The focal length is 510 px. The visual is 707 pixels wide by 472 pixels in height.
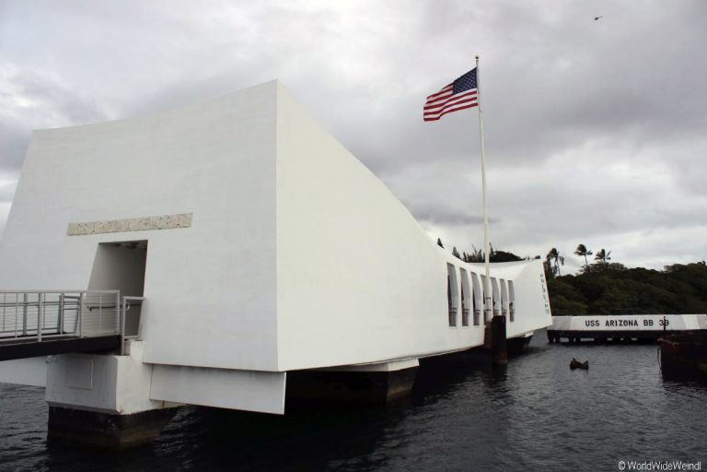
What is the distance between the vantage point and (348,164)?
15.7 meters

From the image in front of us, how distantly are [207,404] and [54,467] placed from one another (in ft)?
10.8

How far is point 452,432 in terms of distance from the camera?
14.2 m

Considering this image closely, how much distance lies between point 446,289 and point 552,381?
259 inches

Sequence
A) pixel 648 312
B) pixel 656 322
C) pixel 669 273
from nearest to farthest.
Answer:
pixel 656 322
pixel 648 312
pixel 669 273

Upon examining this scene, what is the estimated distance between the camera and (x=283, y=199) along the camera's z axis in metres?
11.9

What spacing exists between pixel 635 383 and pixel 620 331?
25.7 meters

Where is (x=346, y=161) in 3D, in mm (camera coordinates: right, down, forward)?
(-211, -2263, 15602)

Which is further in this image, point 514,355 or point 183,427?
point 514,355

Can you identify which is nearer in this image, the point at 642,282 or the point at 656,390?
the point at 656,390

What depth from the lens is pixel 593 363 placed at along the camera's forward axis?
1217 inches

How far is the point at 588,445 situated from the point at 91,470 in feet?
37.7

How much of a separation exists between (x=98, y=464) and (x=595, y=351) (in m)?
37.3

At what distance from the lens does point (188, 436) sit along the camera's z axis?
1356cm

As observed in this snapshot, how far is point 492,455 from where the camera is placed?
39.4 ft

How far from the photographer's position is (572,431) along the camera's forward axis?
556 inches

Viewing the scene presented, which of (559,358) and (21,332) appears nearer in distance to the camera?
(21,332)

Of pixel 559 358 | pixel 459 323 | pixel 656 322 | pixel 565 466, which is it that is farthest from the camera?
pixel 656 322

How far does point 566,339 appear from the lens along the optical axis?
55.6 meters

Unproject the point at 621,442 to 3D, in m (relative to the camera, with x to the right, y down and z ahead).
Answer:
(6.80, 5.21, 12.95)

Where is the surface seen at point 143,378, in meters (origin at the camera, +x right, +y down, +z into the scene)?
(-5.16, 3.49, 12.53)

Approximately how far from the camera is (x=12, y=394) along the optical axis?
19.7 meters

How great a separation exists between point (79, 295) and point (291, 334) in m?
5.39
